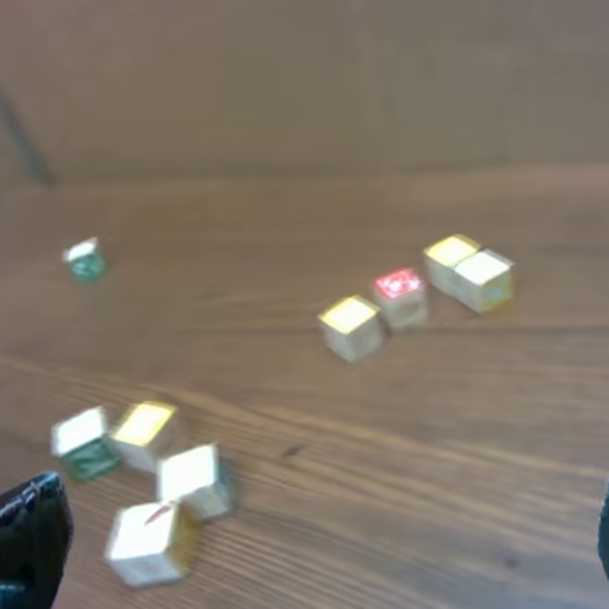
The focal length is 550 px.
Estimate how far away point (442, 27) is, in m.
0.537
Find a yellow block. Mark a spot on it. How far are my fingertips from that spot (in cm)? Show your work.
Where the fingertips would meet: pixel (330, 504), depth ≈ 9.5 cm
Yellow block: pixel (146, 420), depth ≈ 35.5 cm
Ahead = object depth - fingertip depth = 35.5 - 9.5 = 26.0 cm
Right of the fingertips ≈ -12.0 cm
Down from the fingertips ≈ 4.2 cm
Total distance = sqrt(ahead^2 + right^2 + down^2) = sqrt(26.0^2 + (-12.0)^2 + 4.2^2) = 28.9 cm
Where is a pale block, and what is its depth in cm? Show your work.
Pixel: (192, 482)
Edge pixels: (186, 452), (201, 520)
Span in the image = sqrt((201 - 186)^2 + (520 - 452)^2) = 70 px
True span ≈ 4.0 cm
Depth = focal length * true span / span in the image = 550 * 4.0 / 70 = 31.4 cm
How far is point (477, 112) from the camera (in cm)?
57.1
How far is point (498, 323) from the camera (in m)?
0.390
